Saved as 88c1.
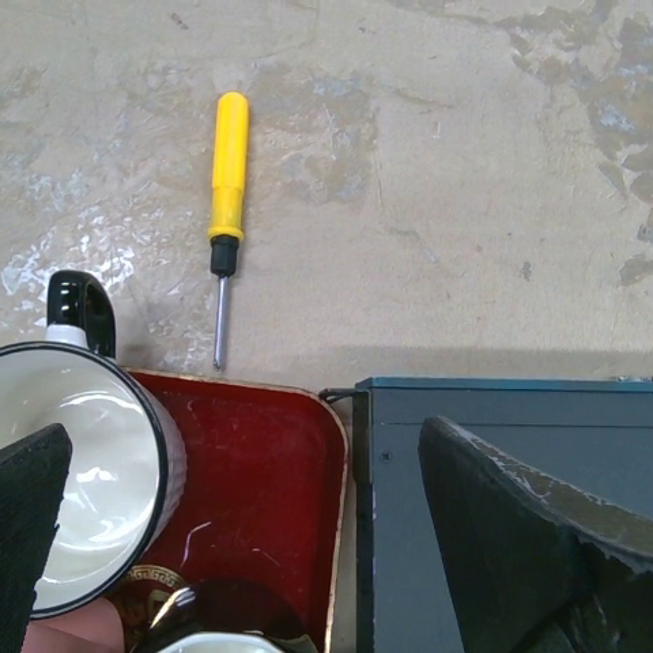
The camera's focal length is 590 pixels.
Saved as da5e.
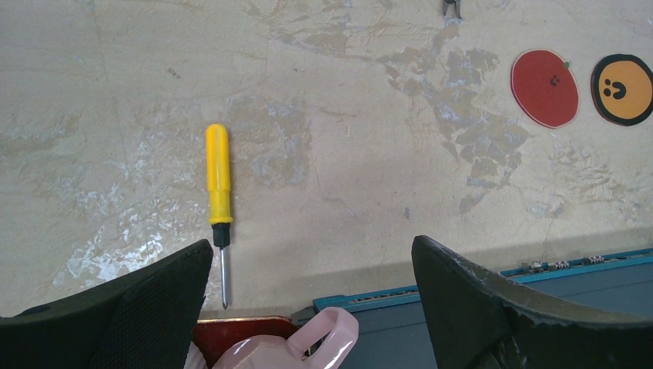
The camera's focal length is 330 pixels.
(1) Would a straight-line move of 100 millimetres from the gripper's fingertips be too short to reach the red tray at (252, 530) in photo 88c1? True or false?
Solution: True.
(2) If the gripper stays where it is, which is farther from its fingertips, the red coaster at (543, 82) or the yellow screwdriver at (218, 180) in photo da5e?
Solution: The red coaster.
